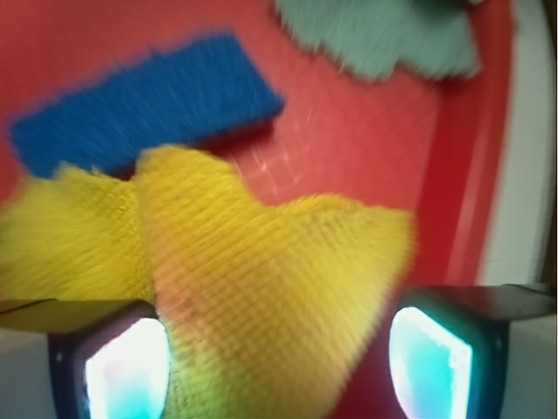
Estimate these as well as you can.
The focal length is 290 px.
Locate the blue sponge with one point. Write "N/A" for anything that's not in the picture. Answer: (x=144, y=100)
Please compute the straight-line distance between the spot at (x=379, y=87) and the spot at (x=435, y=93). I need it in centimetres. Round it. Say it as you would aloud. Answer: Two centimetres.
